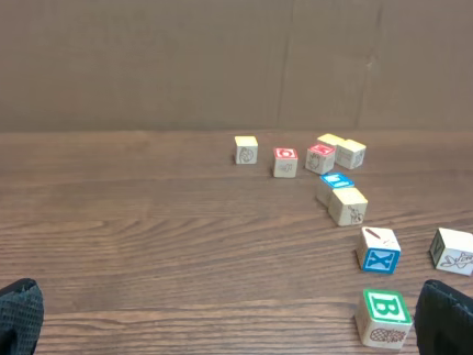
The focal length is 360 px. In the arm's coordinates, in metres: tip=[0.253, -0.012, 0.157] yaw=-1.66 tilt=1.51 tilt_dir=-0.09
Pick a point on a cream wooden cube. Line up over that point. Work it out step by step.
Cream wooden cube: pixel (348, 201)
Where the gripper would land: below the picture
Offset right in the picture: about 0.140 m
Offset up in the picture: about 0.255 m
Picture right, in the arm's axes = (cos(yaw), sin(yaw)) = (cos(-1.66), sin(-1.66)) = (-0.089, -0.996)
Picture up, in the arm's axes = (-sin(yaw), cos(yaw)) = (0.996, -0.089)
Move = offset right * picture right + offset up * picture up = 0.140 * (-0.089, -0.996) + 0.255 * (0.996, -0.089) = (0.242, -0.162) m
Target = tip + move = (0.253, -0.012) + (0.242, -0.162) = (0.495, -0.174) m
Length of the move = sqrt(0.242^2 + (-0.162)^2) = 0.291 m
Lined up to begin with (within 0.02 m)? 0.291 >= 0.02, so no
